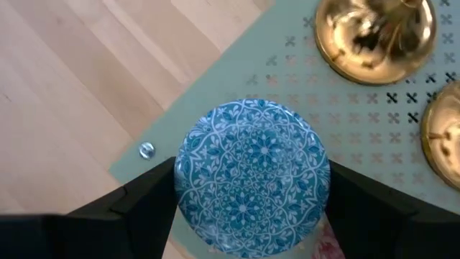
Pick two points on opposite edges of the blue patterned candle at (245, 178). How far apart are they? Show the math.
Real size ≈ 5.8 cm
Edge pixels: (176, 191), (328, 164)
Size in pixels = √((328 - 176)² + (191 - 164)²) = 154 px
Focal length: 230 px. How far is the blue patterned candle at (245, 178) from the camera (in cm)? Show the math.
Depth = focal length · real size / size in pixels = 230 · 5.8 / 154 = 8.7 cm
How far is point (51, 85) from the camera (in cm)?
25.9
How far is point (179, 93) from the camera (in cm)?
26.0
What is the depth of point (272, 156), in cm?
8.5
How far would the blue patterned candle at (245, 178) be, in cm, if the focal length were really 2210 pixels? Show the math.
Depth = focal length · real size / size in pixels = 2210 · 5.8 / 154 = 83.2 cm
